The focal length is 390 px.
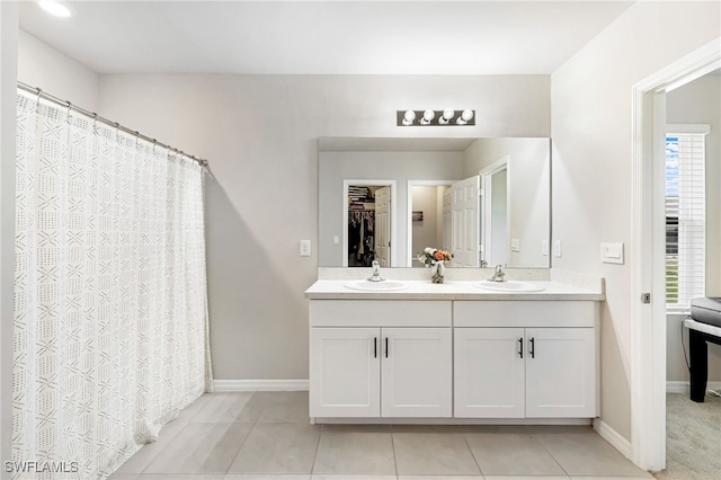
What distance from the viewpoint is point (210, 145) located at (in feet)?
9.73

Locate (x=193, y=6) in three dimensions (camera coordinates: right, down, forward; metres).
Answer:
(-0.89, -1.25, 2.09)

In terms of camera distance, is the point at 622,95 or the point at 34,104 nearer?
the point at 34,104

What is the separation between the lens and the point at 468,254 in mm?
2920

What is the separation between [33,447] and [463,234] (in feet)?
8.48

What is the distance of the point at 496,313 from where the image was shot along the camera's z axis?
232 centimetres

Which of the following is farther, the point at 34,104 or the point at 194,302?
the point at 194,302

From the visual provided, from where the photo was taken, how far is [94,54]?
2.65 m

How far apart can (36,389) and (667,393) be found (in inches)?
151

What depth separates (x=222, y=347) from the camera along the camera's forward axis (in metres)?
2.98

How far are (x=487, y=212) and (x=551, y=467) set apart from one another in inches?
63.9

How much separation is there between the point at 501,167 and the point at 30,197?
2722mm

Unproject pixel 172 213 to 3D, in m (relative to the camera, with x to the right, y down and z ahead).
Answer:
(-1.18, -0.17, 2.46)

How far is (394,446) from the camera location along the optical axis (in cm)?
219

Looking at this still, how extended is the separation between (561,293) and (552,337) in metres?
0.27

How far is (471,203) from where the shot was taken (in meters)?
2.86

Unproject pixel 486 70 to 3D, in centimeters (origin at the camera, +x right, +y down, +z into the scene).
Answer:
(92, -124, 286)

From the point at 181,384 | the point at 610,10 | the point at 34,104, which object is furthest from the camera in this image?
the point at 181,384

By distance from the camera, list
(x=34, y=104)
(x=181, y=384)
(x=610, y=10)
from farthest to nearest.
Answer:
(x=181, y=384) > (x=610, y=10) > (x=34, y=104)

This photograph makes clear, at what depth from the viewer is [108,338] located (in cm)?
188

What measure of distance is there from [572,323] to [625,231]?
0.61m

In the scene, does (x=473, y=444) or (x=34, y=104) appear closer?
(x=34, y=104)

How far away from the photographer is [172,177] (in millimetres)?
2479
